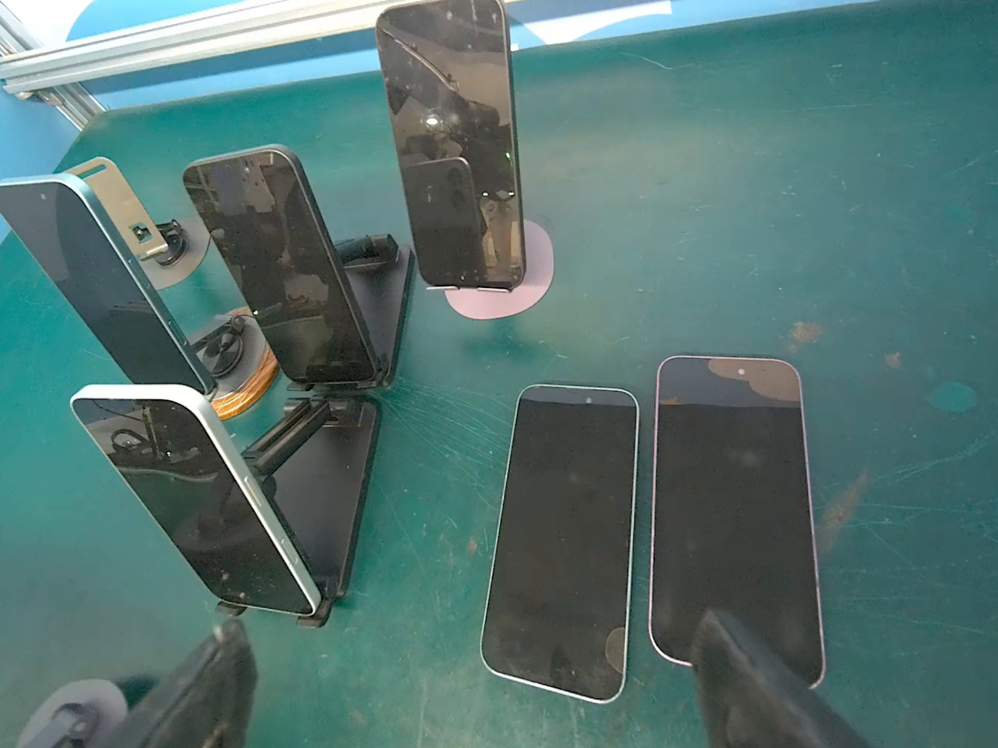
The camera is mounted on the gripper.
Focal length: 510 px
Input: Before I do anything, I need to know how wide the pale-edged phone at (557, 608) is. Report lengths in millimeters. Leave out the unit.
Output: 71
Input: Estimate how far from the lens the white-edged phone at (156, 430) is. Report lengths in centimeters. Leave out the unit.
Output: 21.5
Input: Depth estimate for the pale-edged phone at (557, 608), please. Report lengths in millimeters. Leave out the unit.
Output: 259
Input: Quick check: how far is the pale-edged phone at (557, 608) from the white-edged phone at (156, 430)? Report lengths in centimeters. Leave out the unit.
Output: 20.5
